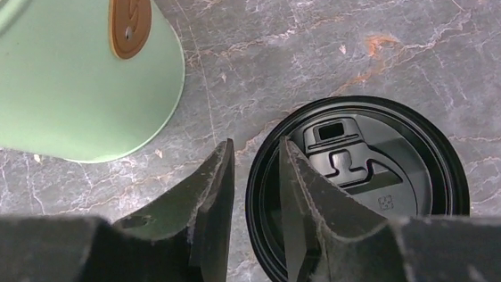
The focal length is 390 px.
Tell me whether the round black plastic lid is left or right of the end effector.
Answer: right
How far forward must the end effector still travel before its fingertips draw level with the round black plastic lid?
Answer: about 1.2 cm
